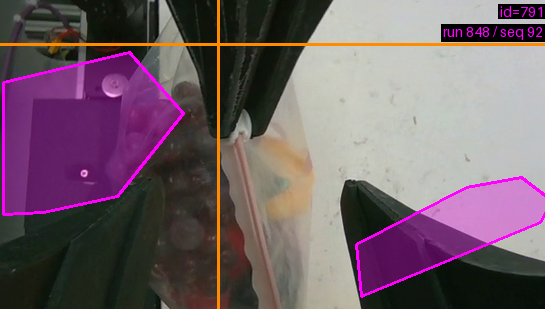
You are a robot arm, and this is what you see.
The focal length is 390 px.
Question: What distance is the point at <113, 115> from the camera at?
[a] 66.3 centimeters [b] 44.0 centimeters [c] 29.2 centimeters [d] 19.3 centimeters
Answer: [b] 44.0 centimeters

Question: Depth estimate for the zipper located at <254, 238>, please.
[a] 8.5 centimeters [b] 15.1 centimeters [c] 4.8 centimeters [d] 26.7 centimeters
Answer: [b] 15.1 centimeters

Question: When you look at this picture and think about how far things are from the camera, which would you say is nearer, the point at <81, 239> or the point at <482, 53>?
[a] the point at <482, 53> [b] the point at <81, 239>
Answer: [b] the point at <81, 239>

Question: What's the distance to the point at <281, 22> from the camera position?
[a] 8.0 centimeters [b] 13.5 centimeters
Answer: [b] 13.5 centimeters

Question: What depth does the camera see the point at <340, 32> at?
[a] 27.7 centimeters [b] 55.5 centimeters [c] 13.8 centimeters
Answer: [b] 55.5 centimeters

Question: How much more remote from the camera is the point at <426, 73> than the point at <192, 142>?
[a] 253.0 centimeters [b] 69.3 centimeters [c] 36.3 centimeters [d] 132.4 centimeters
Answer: [c] 36.3 centimeters

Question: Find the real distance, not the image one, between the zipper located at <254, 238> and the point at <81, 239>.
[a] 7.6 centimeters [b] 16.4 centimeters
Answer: [a] 7.6 centimeters

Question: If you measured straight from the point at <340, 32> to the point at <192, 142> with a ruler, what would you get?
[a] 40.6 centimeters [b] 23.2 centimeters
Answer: [a] 40.6 centimeters

